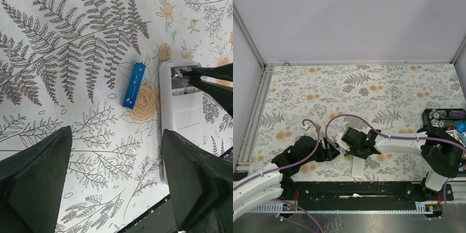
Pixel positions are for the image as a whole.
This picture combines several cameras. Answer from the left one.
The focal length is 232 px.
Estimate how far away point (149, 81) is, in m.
0.227
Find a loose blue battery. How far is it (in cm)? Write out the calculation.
Position in the image: (134, 85)
Edge pixels: (127, 108), (141, 62)
Size in pixels = sqrt((141 - 127)^2 + (108 - 62)^2) = 48 px
Actual size: about 4.3 cm
Depth = focal length * actual size / size in pixels = 232 * 4.3 / 48 = 20.8 cm
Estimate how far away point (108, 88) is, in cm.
20.0
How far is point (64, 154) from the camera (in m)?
0.132
